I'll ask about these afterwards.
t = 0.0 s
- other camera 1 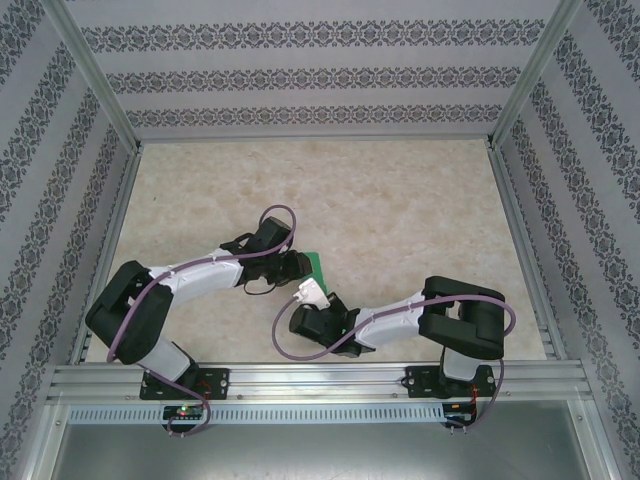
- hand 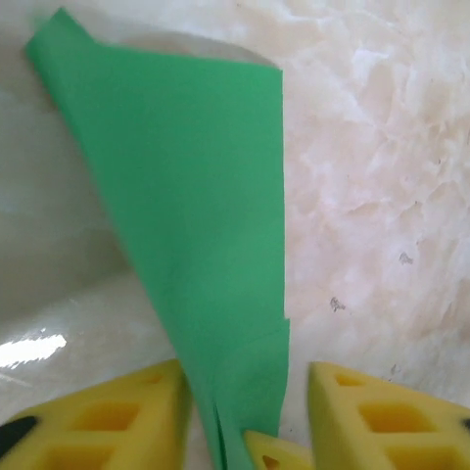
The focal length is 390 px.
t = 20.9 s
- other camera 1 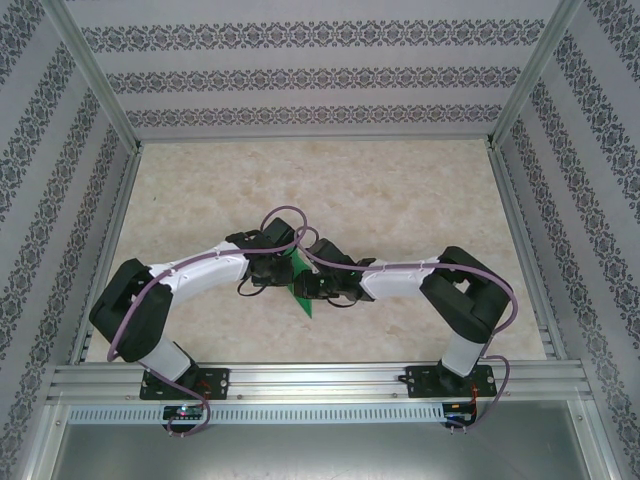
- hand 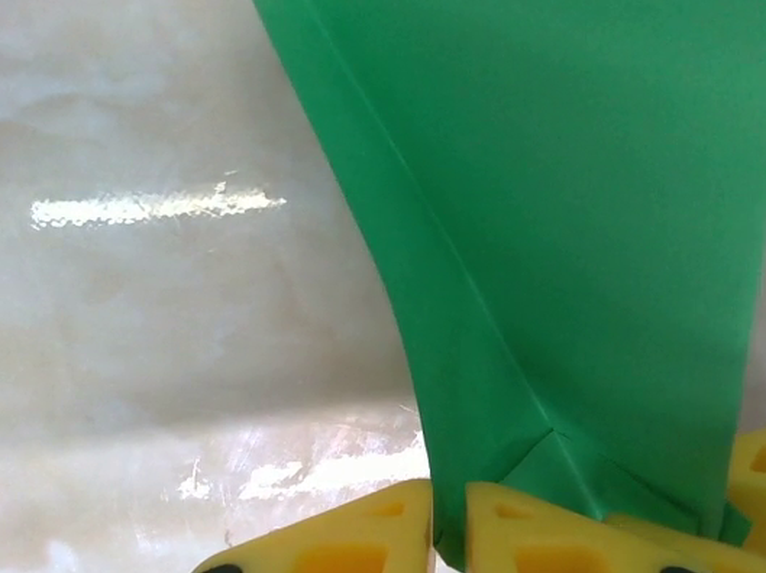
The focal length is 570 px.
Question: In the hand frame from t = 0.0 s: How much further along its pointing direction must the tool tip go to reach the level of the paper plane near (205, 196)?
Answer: 2.0 in

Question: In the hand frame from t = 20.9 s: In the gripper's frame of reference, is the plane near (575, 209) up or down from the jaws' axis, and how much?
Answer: up 1.5 in

